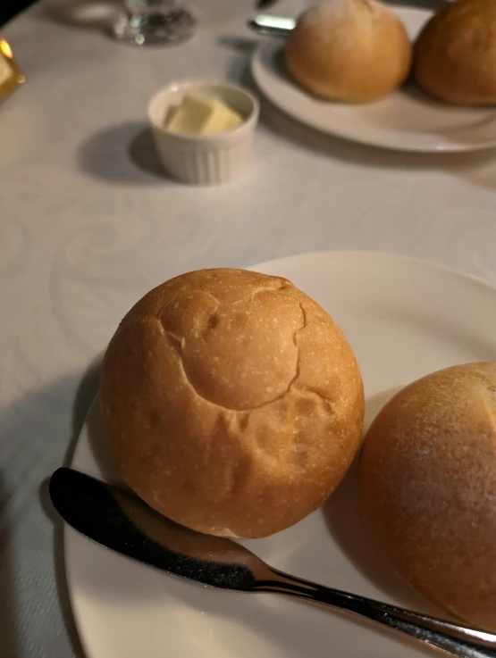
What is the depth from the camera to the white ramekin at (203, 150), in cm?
28.4
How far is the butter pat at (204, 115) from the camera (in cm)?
27.7
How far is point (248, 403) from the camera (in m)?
0.144
